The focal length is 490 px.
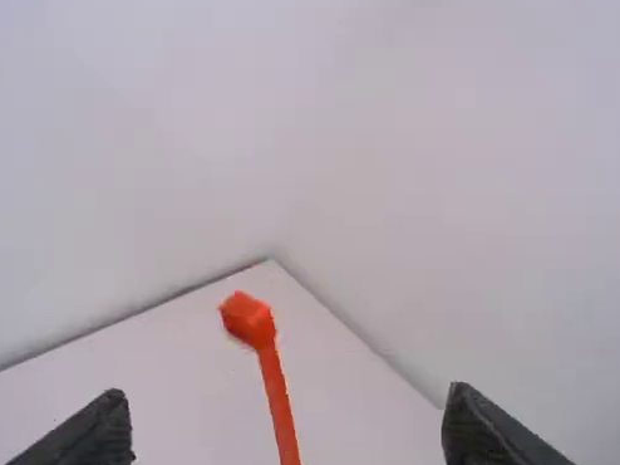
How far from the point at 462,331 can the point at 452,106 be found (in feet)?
1.259

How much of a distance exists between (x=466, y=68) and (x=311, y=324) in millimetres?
510

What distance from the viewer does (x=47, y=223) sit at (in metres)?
0.458

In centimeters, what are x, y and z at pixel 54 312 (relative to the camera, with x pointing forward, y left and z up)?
(55.5, 29.9, -9.3)

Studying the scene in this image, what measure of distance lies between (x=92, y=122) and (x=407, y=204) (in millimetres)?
577

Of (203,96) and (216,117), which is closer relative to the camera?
(203,96)

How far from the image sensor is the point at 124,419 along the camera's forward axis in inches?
3.55

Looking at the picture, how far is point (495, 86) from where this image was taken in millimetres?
767

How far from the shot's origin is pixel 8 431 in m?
0.477

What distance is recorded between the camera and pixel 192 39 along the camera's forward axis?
459 millimetres

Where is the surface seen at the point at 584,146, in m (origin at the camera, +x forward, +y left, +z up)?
(0.728, -0.398, 0.125)

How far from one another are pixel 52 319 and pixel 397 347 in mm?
610

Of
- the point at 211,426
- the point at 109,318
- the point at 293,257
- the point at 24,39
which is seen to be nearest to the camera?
the point at 24,39

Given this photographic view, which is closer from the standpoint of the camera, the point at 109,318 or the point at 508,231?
the point at 109,318

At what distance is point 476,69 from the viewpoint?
77.5 cm

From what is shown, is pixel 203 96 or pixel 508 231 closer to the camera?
pixel 203 96

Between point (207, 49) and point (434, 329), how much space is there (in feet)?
2.078

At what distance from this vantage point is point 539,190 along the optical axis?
76.7 centimetres

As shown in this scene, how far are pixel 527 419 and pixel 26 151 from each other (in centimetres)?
84.5

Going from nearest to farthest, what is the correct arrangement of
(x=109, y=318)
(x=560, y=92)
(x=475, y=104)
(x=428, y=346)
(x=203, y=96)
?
1. (x=203, y=96)
2. (x=109, y=318)
3. (x=560, y=92)
4. (x=475, y=104)
5. (x=428, y=346)

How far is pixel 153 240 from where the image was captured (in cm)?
62.3

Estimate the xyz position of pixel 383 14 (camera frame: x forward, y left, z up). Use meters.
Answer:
(0.721, -0.107, 0.319)

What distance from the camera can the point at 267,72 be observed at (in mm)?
590
